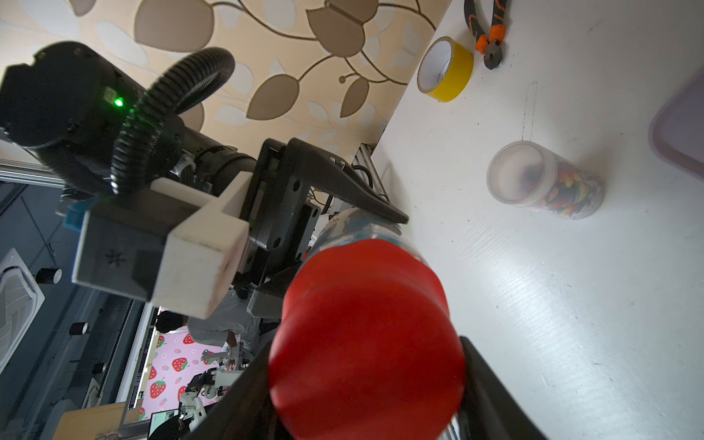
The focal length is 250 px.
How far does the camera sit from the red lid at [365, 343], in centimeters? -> ~7.3 cm.
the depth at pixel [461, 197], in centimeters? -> ~41.4 cm.
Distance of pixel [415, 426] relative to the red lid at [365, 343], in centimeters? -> ~2.9 cm.
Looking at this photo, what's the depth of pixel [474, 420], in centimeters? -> ~7.6 cm.
